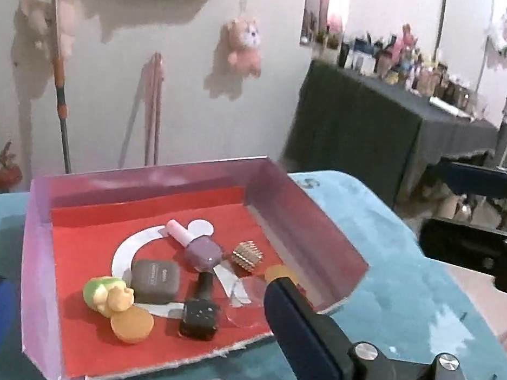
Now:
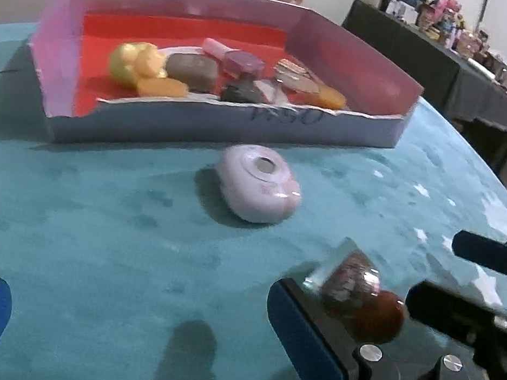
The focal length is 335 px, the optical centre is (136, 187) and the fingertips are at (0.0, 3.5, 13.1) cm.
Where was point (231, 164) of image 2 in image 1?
out of view
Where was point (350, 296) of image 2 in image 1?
out of view
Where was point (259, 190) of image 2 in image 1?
out of view
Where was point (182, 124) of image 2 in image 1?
[152, 370]
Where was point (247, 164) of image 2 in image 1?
out of view
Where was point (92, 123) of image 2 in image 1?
out of view
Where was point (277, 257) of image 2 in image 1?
out of view
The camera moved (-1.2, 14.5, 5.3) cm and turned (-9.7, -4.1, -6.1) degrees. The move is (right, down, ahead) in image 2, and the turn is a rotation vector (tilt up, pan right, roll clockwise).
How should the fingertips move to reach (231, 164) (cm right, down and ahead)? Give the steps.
Match in image 1: out of view, so can't triangulate
Depth by eye ≈ 17.7 cm
Right of the camera ≈ 5.2 cm
Down from the camera ≈ -1.3 cm
From the fingertips = (right, down, depth) − fingertips = (5.2, -1.3, 17.7) − (0.0, 3.5, 13.1) = (5.2, -4.8, 4.6) cm
Between the fingers? no
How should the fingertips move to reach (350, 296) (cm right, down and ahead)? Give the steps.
Match in image 1: out of view, so can't triangulate
Depth by eye ≈ 12.3 cm
Right of the camera ≈ 9.6 cm
Down from the camera ≈ 4.9 cm
From the fingertips = (right, down, depth) − fingertips = (9.6, 4.9, 12.3) − (0.0, 3.5, 13.1) = (9.6, 1.4, -0.8) cm
Between the fingers? no
